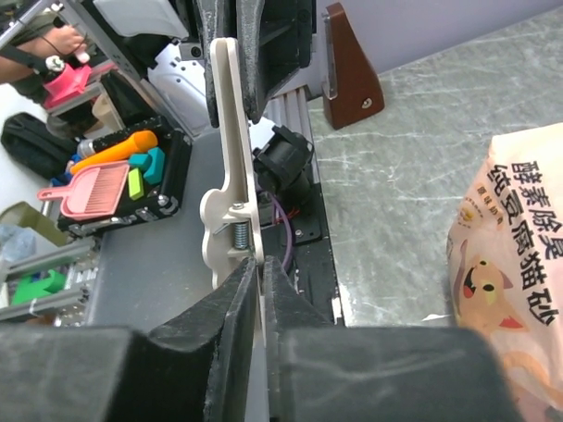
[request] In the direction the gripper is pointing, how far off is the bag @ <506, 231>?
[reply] 0.130 m.
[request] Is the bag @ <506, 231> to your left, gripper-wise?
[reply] Nope.
